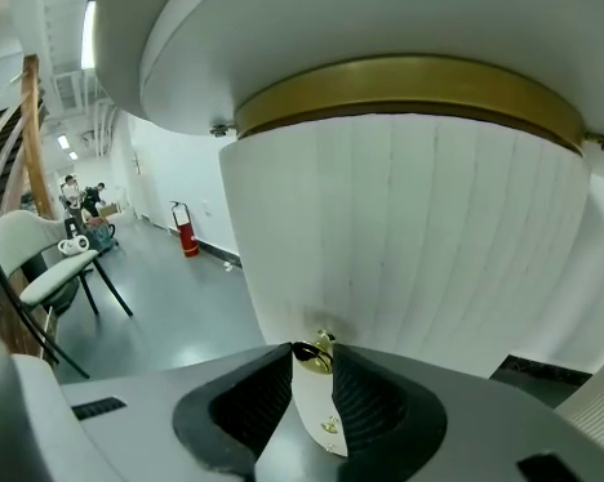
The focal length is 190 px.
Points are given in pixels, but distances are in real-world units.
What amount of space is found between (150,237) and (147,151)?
3.462ft

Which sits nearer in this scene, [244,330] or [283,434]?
[283,434]

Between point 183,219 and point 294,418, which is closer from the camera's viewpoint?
point 294,418

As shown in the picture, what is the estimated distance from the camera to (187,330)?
2.700 feet

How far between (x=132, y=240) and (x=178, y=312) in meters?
2.074

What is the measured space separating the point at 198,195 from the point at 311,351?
1.525m

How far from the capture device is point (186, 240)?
1491 millimetres

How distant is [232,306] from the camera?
0.971 metres

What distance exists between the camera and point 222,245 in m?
1.374

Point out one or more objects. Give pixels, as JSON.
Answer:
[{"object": "drawer", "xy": [417, 236]}]

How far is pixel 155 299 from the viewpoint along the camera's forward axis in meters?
1.049

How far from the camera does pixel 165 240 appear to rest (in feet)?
6.574

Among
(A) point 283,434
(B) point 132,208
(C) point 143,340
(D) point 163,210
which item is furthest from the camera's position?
(B) point 132,208

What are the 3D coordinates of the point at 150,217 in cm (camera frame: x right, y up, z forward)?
(-240.8, 40.6, 269.6)

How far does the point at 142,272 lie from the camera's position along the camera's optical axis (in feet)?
4.536

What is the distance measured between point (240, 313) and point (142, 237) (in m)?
2.267

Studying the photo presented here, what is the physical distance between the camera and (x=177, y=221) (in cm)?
140.9

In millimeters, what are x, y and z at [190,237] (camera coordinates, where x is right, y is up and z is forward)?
(-922, 35, 1506)
